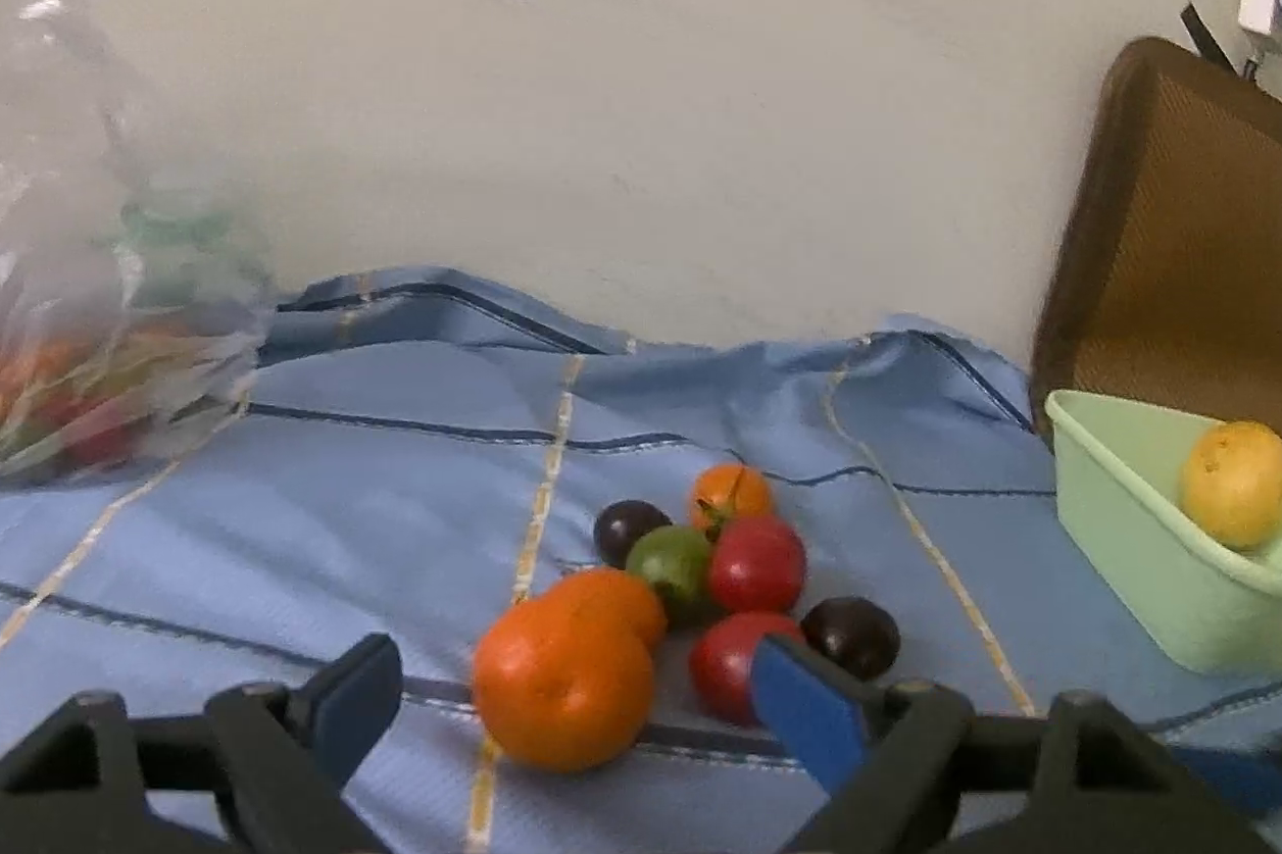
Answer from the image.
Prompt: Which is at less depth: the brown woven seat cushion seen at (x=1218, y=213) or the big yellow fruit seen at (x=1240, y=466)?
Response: The big yellow fruit is nearer.

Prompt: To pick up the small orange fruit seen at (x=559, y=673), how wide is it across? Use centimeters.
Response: The small orange fruit seen at (x=559, y=673): about 4.0 centimeters.

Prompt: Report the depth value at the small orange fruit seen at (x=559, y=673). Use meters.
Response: Depth: 0.157 meters.

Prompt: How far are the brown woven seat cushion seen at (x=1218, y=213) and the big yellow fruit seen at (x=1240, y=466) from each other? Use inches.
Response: I get 8.4 inches.

